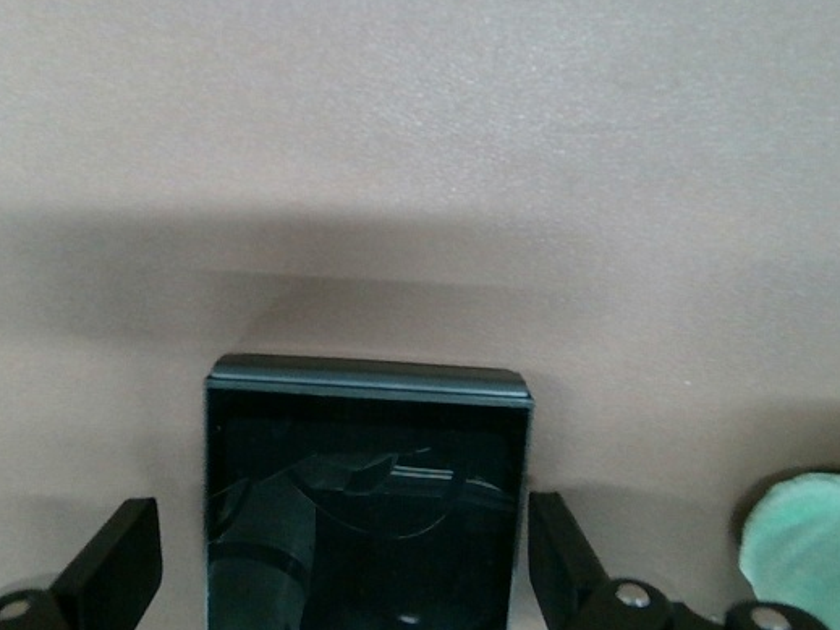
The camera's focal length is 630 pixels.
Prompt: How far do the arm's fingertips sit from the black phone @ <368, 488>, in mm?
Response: 31

